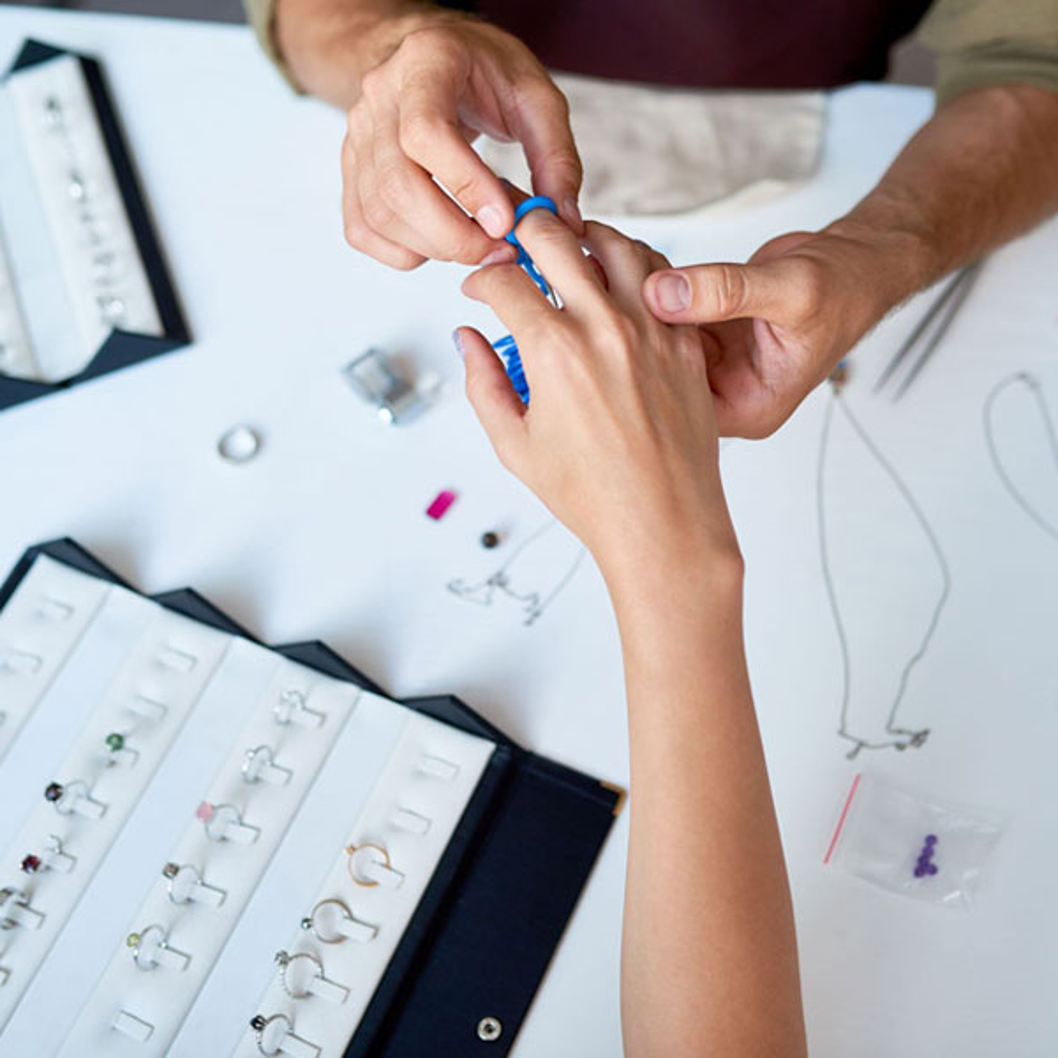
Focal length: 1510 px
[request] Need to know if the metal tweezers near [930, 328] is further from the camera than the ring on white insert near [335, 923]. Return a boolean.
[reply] true
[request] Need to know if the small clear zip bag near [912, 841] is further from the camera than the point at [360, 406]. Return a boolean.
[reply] false
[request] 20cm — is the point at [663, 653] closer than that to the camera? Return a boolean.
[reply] false
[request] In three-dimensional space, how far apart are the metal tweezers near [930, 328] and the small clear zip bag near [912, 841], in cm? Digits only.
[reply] 24.1
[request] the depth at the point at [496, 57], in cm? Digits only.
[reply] 60.4
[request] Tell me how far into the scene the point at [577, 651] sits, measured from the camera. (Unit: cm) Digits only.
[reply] 64.8
